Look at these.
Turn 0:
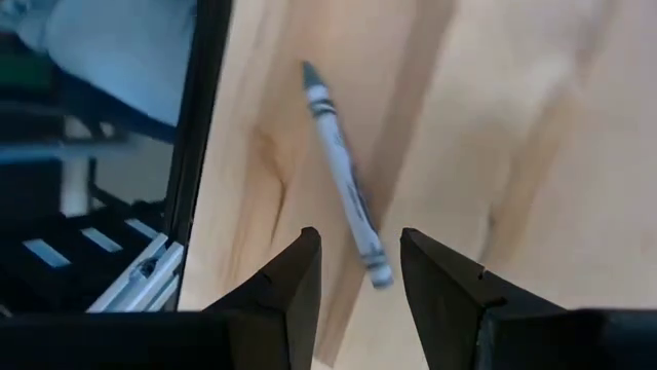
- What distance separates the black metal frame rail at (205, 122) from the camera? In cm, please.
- approximately 16.0 cm
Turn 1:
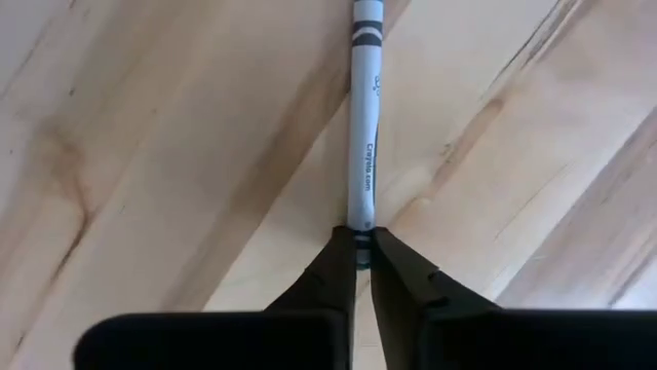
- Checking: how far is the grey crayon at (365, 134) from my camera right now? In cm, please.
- approximately 10.1 cm
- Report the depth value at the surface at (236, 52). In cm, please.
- approximately 9.7 cm
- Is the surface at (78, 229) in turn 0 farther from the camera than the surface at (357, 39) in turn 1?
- yes
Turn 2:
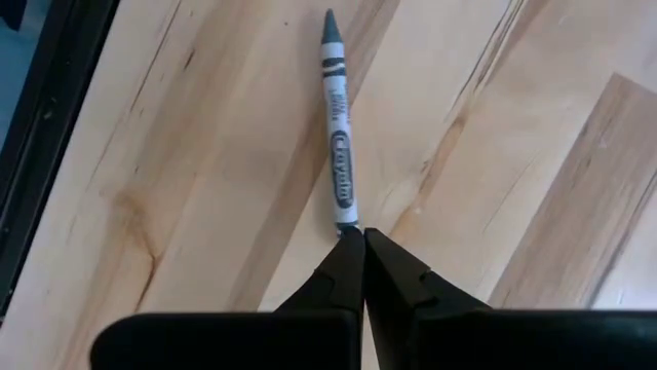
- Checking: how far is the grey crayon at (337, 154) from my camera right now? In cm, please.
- approximately 12.3 cm
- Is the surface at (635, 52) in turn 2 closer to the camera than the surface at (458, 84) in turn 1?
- no
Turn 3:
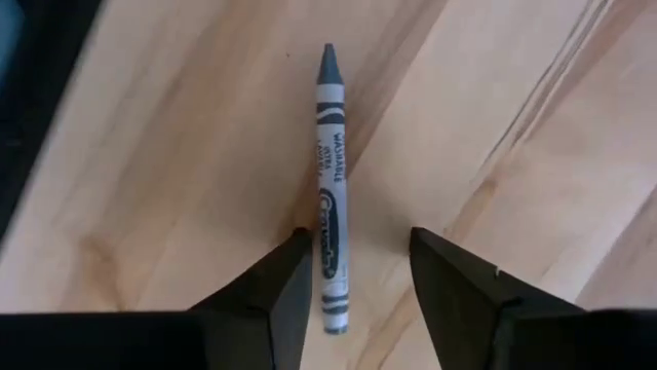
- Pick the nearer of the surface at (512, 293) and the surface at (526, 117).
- the surface at (512, 293)
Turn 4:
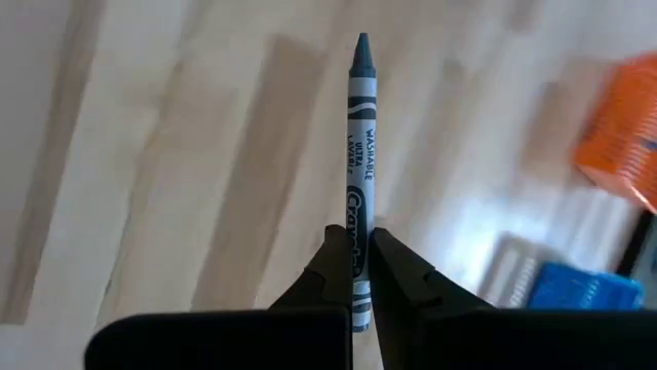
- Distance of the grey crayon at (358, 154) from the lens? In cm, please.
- approximately 9.5 cm
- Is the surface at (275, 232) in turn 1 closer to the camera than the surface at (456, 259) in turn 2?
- yes
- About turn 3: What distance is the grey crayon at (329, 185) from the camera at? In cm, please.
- approximately 10.2 cm
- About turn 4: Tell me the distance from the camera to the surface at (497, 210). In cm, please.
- approximately 33.8 cm
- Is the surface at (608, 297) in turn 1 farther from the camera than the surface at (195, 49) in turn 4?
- no
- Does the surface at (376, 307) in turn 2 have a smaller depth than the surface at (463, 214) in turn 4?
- yes
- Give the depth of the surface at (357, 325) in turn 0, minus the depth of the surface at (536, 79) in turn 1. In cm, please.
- 3.3 cm
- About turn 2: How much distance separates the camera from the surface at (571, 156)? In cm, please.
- approximately 13.3 cm
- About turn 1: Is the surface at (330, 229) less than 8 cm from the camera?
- no
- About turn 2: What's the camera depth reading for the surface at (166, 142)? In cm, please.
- approximately 13.0 cm
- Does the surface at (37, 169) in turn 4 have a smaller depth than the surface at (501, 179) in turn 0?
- no
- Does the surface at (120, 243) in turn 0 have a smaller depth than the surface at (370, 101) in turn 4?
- no
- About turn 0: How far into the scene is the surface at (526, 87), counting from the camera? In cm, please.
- approximately 10.3 cm
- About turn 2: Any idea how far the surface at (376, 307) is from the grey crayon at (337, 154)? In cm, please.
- approximately 5.8 cm
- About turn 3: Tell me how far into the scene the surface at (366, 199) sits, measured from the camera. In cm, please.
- approximately 11.2 cm
